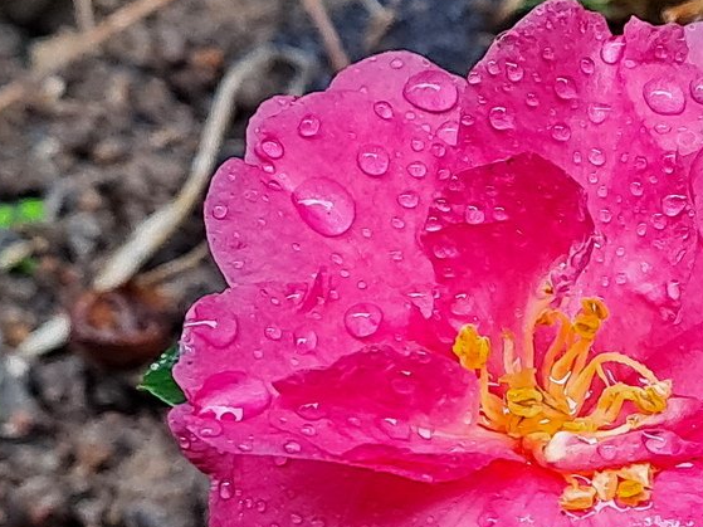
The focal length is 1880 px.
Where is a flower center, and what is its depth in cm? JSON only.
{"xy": [566, 398], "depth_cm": 17.9}
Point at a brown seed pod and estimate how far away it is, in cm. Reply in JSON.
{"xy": [121, 326], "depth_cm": 26.5}
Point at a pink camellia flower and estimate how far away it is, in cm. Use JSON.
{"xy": [576, 400], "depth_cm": 17.9}
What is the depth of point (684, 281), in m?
0.174
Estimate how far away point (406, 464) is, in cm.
15.9
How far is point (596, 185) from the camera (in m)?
0.175
